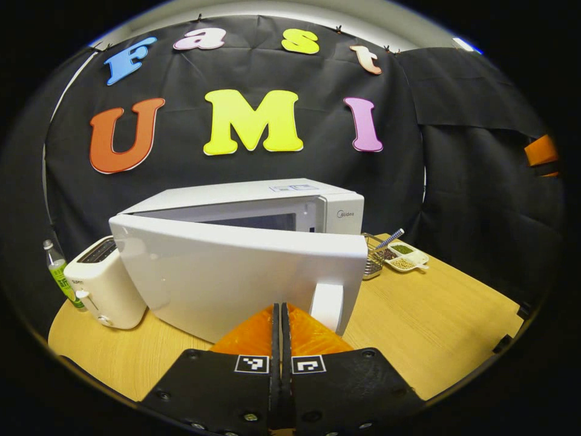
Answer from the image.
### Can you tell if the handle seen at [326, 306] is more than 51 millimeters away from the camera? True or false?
True

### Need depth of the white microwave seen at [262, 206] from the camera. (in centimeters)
About 26.8 centimeters

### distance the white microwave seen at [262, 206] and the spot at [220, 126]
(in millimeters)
About 458 millimeters

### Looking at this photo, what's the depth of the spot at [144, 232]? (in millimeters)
About 153 millimeters

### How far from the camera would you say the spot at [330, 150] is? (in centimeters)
About 67.9 centimeters

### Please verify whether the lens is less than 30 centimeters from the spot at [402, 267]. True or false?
False

